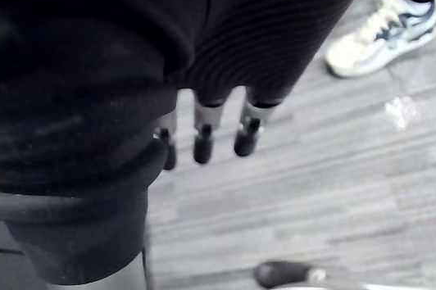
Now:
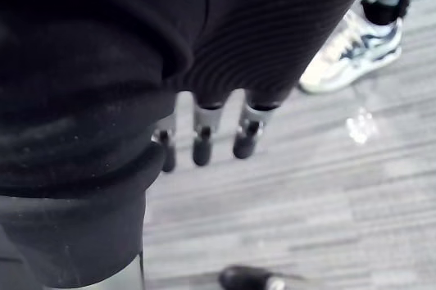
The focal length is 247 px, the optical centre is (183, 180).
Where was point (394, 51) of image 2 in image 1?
[431, 30]
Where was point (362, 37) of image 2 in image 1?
[400, 16]
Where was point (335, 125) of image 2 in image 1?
[371, 110]
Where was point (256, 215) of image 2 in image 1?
[291, 207]
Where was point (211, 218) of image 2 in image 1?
[241, 212]
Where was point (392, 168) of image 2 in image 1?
out of view
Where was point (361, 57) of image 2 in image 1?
[397, 38]
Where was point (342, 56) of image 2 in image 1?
[377, 36]
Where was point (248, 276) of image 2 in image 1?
[286, 271]
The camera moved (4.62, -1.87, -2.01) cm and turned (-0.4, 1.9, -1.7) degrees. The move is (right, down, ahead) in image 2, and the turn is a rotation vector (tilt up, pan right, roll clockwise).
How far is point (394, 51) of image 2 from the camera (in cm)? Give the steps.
Same point in image 1: (431, 30)
Lens distortion: too large to triangulate
Estimated depth ~ 54.4 cm
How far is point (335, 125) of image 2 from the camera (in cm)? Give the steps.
Same point in image 1: (371, 110)
Lens distortion: small
Corrected for the turn = (371, 110) rotated by (0.4, -1.9, 1.7) degrees = (361, 115)
Shift in x = 361 - 335 = 26 px
Pixels from centre = 361 - 183 = 178 px
Depth = (focal length * move right - pixels from centre * move ahead) / shift = (247 * 4.62 - 178 * (-2.01)) / 26 = (1141.14 - (-357.78)) / 26 = 1498.92 / 26 = 57.7 cm
